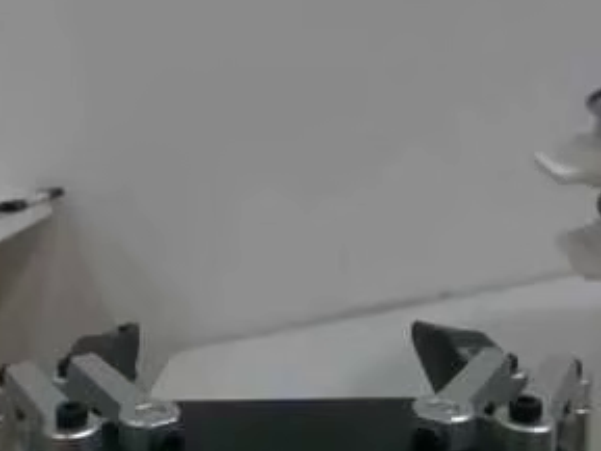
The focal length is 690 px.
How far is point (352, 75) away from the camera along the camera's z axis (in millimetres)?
744

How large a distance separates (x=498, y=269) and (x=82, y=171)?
1.584 ft

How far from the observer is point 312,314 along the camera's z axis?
0.804 m

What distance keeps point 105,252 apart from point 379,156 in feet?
1.102

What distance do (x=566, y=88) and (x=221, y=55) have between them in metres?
0.368

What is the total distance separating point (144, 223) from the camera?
787 millimetres

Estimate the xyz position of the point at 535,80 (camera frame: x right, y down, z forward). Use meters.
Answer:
(0.246, -0.154, 0.739)

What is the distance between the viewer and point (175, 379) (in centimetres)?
72.0

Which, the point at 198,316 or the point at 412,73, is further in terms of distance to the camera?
the point at 198,316

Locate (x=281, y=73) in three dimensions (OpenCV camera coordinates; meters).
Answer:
(-0.022, -0.166, 0.746)

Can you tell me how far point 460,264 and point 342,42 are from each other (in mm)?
278

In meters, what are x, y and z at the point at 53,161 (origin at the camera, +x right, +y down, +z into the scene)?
(-0.289, -0.075, 0.775)

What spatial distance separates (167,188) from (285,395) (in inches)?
11.10

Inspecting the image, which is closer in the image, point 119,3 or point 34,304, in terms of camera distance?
point 119,3

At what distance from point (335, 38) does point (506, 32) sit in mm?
177

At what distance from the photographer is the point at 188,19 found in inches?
28.98

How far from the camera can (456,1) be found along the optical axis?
724 millimetres

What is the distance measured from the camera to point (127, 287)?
2.639 ft

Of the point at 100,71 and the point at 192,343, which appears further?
the point at 192,343

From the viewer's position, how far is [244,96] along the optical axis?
0.753m

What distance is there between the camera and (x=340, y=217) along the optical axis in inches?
30.67
